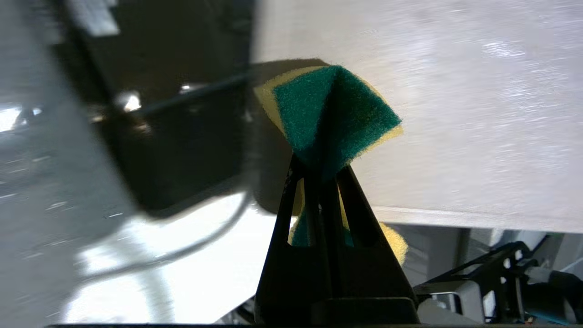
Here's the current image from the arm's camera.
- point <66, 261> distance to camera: 0.163 meters
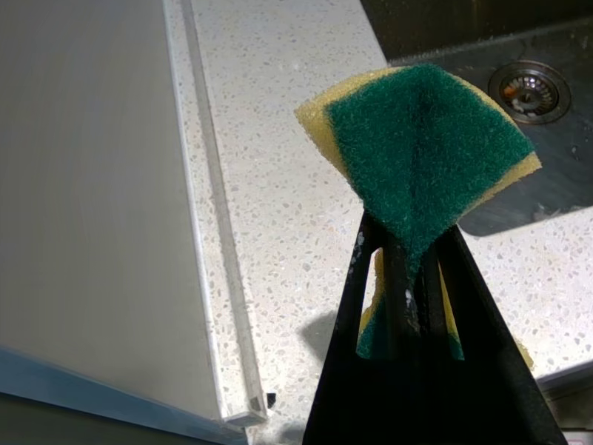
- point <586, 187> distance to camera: 0.575 meters
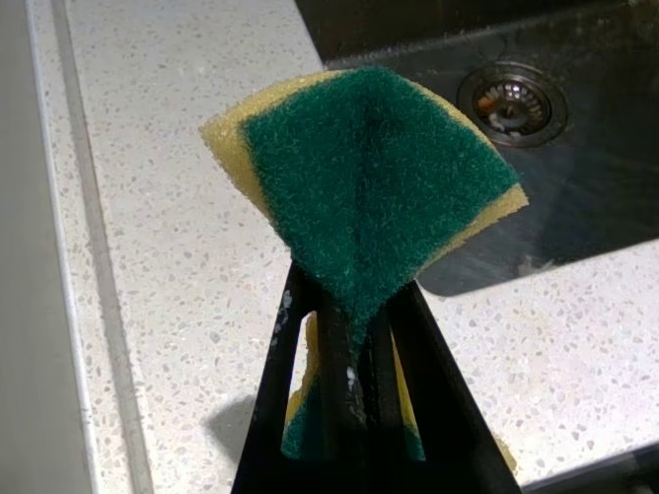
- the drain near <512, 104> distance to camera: 0.722 meters
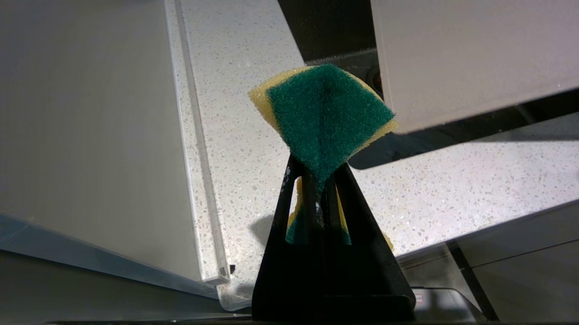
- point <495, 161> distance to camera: 0.325 meters
